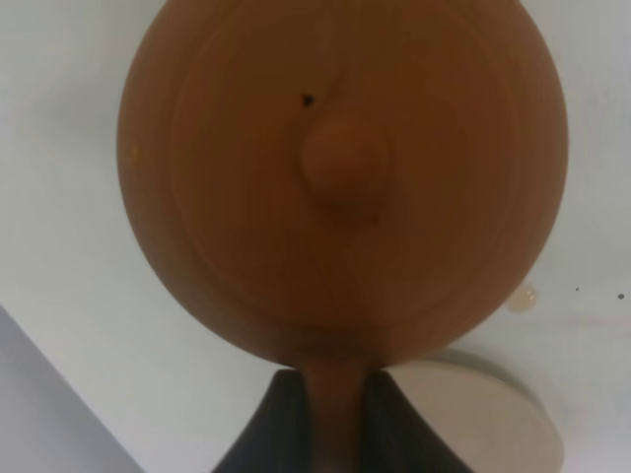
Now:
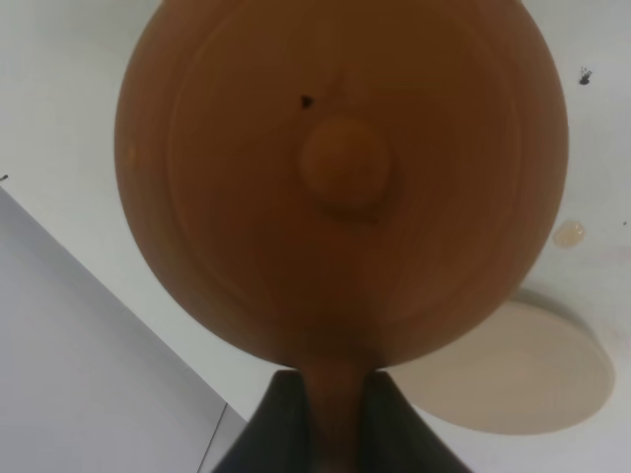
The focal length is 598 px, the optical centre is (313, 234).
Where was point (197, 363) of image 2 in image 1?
[105, 429]
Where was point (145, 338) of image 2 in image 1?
[48, 396]
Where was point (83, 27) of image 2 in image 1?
[23, 37]
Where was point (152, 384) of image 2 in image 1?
[49, 451]
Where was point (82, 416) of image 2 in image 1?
out of view
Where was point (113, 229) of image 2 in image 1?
[27, 265]
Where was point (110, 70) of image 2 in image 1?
[47, 87]
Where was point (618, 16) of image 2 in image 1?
[572, 73]
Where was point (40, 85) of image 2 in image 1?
out of view
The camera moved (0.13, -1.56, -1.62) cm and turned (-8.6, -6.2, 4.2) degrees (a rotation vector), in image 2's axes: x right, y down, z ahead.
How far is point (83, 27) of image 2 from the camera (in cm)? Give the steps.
Match in image 1: (23, 37)
Lens distortion: small
Without the rotation = (23, 37) rotated by (8.6, 6.2, -4.2) degrees = (68, -36)
Disparity in y = -36 - 27 = -63 px
Pixels from centre = -36 - 234 = -270 px
Depth = (focal length * move down - pixels from centre * move ahead) / disparity = (598 * (-1.56) - (-270) * (-1.62)) / (-63) = (-932.88 - 437.4) / (-63) = -1370.28 / (-63) = 21.8 cm
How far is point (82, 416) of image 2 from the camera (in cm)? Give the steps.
Match in image 1: out of view, so can't triangulate
Depth by eye ≈ 31.2 cm
